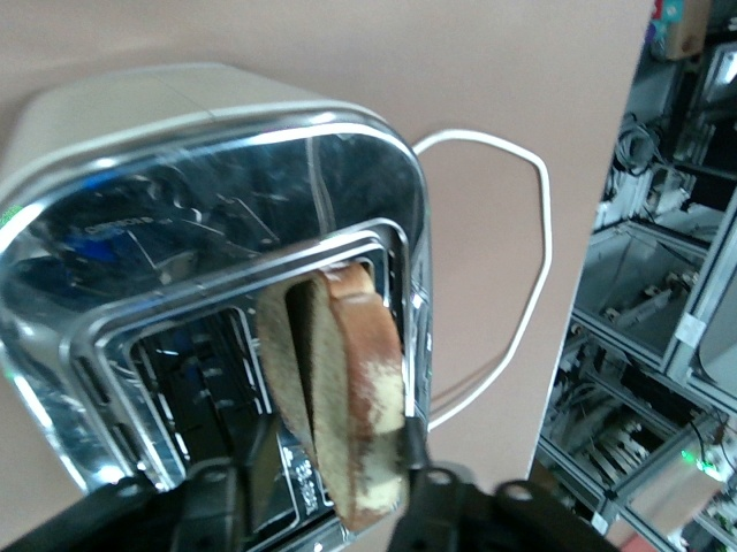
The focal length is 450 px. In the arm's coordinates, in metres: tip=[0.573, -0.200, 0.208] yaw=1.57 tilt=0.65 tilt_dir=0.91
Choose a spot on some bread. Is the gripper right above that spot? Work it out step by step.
Bread: pixel (347, 347)
Where the gripper would land: (342, 439)
Offset right in the image ≈ 0.003 m
Offset up in the image ≈ 0.041 m
Image right, in the arm's axes = (cos(yaw), sin(yaw)) = (cos(1.57), sin(1.57)) = (0.001, 1.000)
Image up, in the arm's axes = (-sin(yaw), cos(yaw)) = (-1.000, 0.001)
Move = offset right × image right + offset up × image up = 0.003 × (0.001, 1.000) + 0.041 × (-1.000, 0.001) = (-0.041, 0.003) m
Target = tip + move = (0.573, -0.200) + (-0.041, 0.003) = (0.532, -0.197) m
Distance to move = √((-0.041)² + 0.003²) = 0.041 m
Lined up (within 0.02 m)? 0.041 ≥ 0.02, so no
